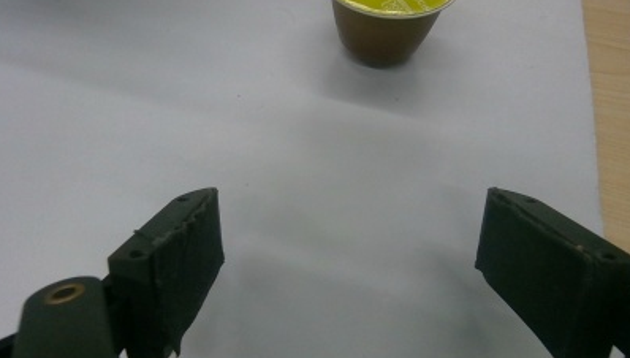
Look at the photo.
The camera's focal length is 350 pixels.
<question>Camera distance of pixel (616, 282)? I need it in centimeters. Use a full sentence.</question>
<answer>From where the picture was taken, pixel (616, 282) is about 6 centimeters away.</answer>
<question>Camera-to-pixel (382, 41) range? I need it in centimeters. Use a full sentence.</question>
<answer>The camera sees pixel (382, 41) at a depth of 14 centimeters.</answer>
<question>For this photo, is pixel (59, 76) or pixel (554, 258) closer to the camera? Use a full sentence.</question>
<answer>Between pixel (59, 76) and pixel (554, 258), the one closer to the camera is pixel (554, 258).</answer>
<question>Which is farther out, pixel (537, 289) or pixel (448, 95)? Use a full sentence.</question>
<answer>Of pixel (537, 289) and pixel (448, 95), the one with the larger depth is pixel (448, 95).</answer>
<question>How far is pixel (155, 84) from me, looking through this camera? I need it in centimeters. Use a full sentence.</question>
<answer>The camera depth at pixel (155, 84) is 16 centimeters.</answer>
